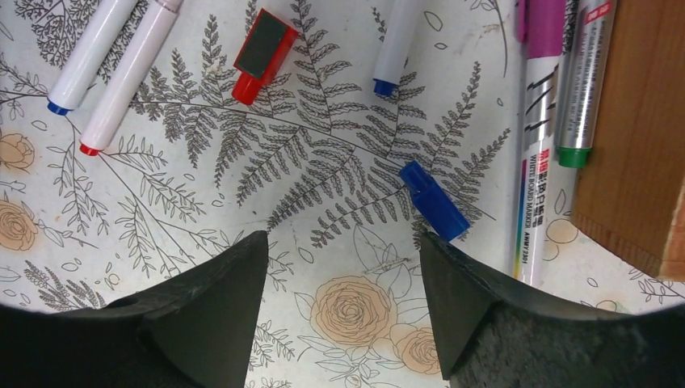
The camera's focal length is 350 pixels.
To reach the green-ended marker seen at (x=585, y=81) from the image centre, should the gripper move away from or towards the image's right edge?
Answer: towards
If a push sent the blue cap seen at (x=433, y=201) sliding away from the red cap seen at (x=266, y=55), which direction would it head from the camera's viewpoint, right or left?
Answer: right
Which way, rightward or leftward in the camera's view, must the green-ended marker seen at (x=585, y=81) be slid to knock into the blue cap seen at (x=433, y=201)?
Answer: leftward
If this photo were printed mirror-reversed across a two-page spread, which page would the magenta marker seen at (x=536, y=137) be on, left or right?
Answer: left
